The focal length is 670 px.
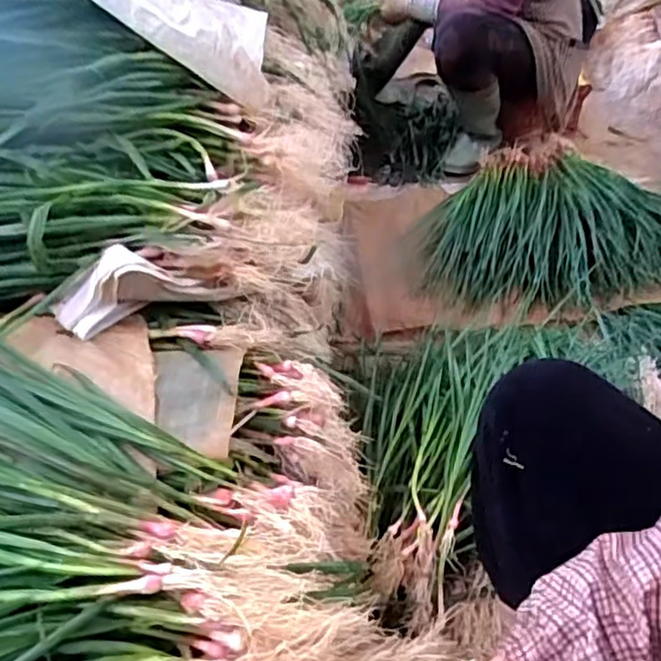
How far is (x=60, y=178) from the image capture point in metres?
0.749

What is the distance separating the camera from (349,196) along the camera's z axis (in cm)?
92.8

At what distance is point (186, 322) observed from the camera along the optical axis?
74.9 cm

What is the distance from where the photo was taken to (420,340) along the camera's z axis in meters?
1.237

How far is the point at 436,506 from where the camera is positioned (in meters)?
0.787

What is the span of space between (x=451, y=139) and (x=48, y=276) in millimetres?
1331

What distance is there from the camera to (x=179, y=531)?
0.529m

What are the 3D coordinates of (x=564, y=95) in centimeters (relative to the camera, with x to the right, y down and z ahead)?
(61.2, -59.5, 171.3)

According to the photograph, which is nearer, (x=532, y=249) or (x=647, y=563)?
(x=647, y=563)

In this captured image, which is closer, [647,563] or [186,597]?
[647,563]

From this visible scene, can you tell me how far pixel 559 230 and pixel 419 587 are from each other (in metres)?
0.870

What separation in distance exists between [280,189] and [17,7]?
13.31 inches

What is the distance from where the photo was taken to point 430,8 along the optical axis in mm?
1662

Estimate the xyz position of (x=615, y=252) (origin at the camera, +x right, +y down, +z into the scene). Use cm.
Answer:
(57.1, -15.1, 127.8)

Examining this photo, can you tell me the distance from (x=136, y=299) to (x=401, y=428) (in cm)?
36.8

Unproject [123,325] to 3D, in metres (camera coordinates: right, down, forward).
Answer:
(-0.212, 0.001, 0.746)

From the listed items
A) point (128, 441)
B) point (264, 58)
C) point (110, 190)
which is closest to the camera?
point (128, 441)

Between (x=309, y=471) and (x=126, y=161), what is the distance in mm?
397

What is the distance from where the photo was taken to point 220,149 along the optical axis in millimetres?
845

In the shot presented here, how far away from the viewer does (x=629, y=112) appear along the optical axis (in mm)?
1895

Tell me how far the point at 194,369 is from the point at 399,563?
32.3 centimetres

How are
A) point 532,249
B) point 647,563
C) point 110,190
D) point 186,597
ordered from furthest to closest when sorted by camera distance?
point 532,249 → point 110,190 → point 186,597 → point 647,563

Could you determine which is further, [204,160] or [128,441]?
[204,160]
